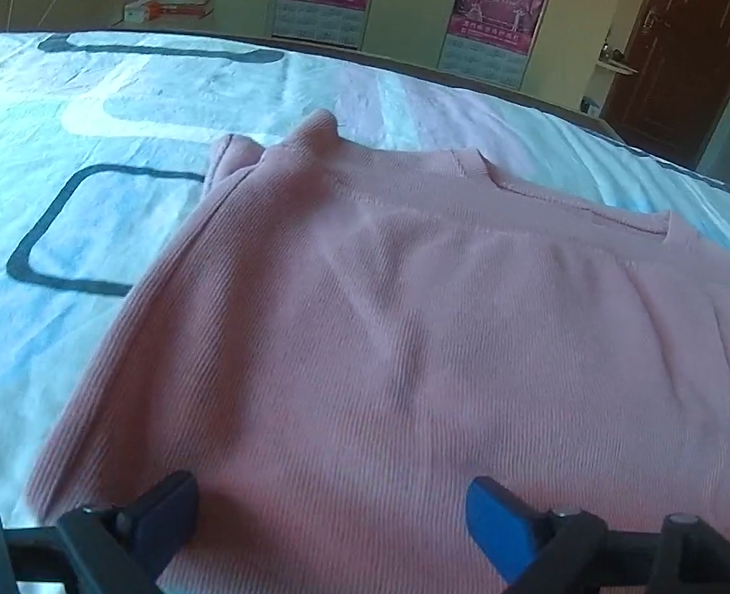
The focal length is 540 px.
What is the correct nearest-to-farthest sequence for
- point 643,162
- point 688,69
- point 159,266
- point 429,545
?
1. point 429,545
2. point 159,266
3. point 643,162
4. point 688,69

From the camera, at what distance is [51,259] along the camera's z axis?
0.220m

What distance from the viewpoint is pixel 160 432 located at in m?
0.155

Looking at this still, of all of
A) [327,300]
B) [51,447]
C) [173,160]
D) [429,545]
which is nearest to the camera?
[51,447]

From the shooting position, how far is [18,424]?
0.155 m

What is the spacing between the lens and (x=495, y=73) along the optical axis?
232.1 centimetres

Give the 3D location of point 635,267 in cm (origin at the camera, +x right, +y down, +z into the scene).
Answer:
(16.2, -2.1, 29.7)

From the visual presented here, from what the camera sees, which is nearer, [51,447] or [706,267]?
[51,447]

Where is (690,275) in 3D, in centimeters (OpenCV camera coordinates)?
(22.5, -2.1, 32.7)

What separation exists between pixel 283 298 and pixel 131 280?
68mm

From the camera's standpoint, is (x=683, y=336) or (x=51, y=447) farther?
(x=683, y=336)

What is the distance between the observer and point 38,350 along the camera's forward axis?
180mm

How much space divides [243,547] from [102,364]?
70 mm

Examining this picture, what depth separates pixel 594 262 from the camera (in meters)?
0.282

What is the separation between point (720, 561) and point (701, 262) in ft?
1.129

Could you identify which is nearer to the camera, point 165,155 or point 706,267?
point 165,155

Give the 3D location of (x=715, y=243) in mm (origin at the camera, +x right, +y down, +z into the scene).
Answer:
(295, -53, 385)

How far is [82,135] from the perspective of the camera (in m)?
0.306

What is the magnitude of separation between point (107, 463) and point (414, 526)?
95 millimetres

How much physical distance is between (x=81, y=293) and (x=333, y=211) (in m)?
0.129

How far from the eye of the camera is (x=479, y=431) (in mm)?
190

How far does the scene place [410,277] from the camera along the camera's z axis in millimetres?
249

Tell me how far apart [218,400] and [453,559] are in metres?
0.092
